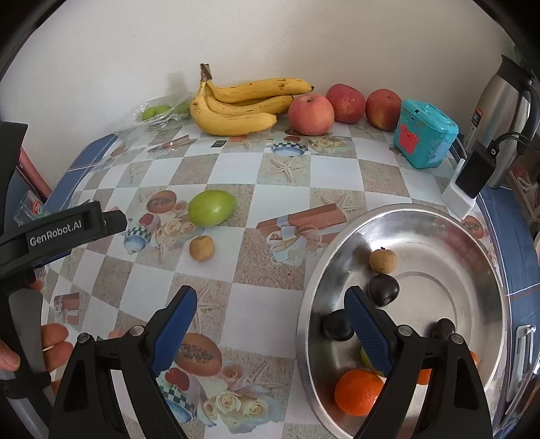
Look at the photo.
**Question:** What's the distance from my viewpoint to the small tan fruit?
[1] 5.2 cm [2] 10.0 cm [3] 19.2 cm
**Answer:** 3

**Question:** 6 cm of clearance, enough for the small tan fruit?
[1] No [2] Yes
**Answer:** 2

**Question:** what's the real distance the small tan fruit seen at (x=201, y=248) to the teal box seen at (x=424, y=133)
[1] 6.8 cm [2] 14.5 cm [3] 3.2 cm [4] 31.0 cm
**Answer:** 4

